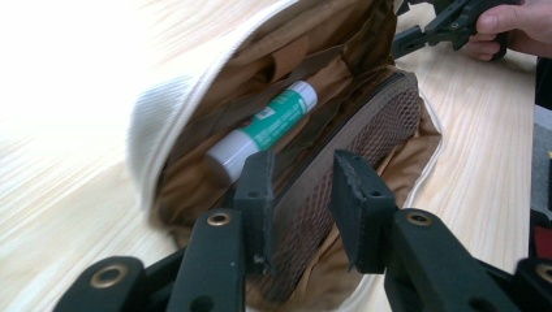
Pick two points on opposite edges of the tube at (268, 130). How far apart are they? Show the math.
Physical size ≈ 2.4 cm
Edge pixels: (255, 114), (277, 142)
Apparent size = √((277 - 255)² + (142 - 114)²) = 36 px
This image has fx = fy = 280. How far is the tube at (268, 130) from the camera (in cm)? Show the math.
Distance from the camera = focal length × physical size / apparent size = 280 × 2.4 / 36 = 18.7 cm
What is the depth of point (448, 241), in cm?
6.2
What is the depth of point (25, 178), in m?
0.18
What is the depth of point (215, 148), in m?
0.18
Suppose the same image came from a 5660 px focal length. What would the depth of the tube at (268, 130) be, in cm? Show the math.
Distance from the camera = focal length × physical size / apparent size = 5660 × 2.4 / 36 = 377.3 cm
